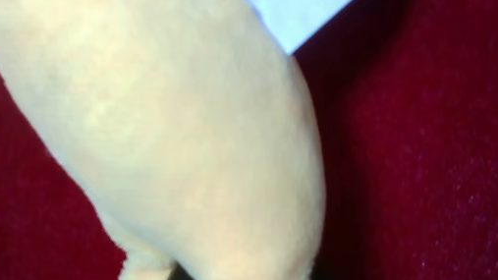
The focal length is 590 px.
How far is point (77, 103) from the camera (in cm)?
9.0
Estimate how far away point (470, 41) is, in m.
0.12
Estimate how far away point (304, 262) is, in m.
0.10
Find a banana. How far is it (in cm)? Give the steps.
Position in the image: (155, 101)
Endpoints: (57, 159), (304, 79)
Apparent size = √((304 − 57)² + (159 − 79)²) = 260 px
Physical size ≈ 4.2 cm
Distance from the camera = focal length × physical size / apparent size = 590 × 4.2 / 260 = 9.5 cm
